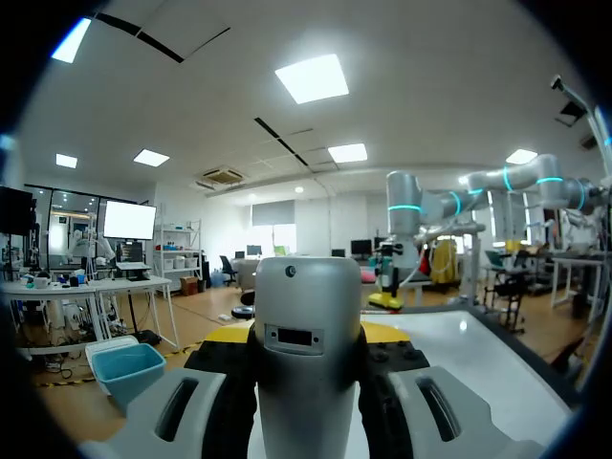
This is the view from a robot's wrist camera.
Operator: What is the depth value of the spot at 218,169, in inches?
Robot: Estimated at 142.7 in.
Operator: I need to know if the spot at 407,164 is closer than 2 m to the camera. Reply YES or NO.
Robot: NO
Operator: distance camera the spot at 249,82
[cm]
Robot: It's roughly 152.6 cm from the lens.
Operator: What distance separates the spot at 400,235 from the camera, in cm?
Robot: 54.0 cm or so.
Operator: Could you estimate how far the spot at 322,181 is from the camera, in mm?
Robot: 4420 mm, roughly.
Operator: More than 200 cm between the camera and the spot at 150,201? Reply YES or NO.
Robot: YES
